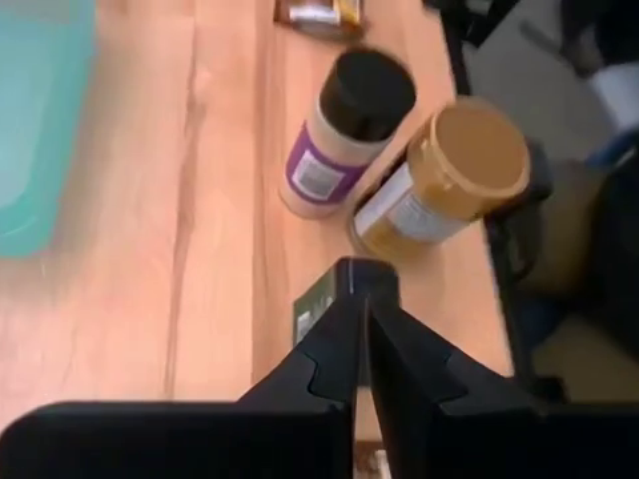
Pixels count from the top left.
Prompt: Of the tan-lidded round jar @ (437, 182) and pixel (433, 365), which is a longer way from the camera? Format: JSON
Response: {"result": "tan-lidded round jar @ (437, 182)"}

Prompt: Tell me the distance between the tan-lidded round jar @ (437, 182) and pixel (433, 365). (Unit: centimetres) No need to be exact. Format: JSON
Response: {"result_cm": 15}

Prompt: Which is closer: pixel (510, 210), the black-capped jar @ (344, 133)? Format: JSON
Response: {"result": "black-capped jar @ (344, 133)"}

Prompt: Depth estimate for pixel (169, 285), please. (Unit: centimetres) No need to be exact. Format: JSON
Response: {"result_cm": 25}

